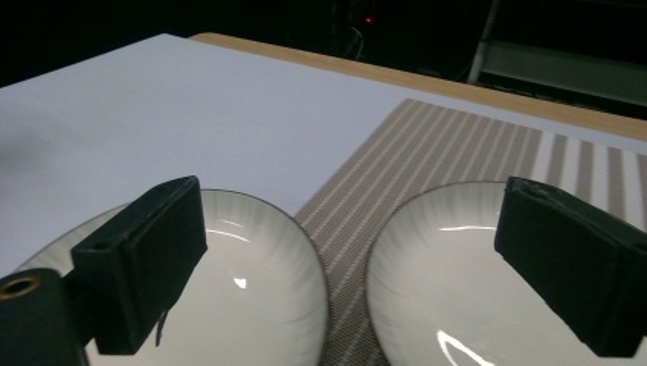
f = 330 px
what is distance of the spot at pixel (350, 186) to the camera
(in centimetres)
28.4cm.
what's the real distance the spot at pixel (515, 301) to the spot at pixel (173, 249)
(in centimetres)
roughly 20.3cm
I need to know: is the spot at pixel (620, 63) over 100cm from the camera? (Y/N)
Y
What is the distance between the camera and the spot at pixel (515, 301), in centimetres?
About 20.0cm.
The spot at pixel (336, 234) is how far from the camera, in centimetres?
24.5cm.
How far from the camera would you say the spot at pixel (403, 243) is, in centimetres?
Roughly 21.9cm.
